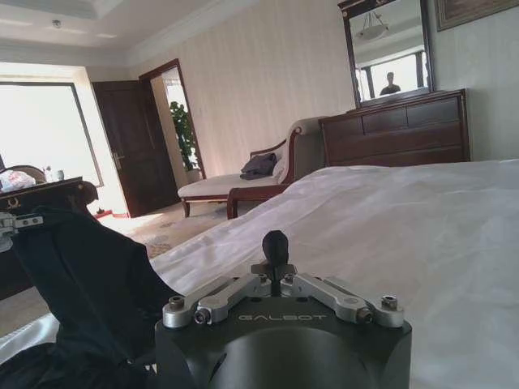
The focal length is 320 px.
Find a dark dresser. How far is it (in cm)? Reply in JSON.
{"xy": [420, 130], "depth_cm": 251.7}
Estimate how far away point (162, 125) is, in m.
5.18
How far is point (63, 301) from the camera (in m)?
0.40
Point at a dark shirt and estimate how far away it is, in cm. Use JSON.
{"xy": [390, 89], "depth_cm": 296.6}
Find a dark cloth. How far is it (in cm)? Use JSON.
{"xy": [260, 166], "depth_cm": 340.6}
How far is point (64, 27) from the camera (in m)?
3.60
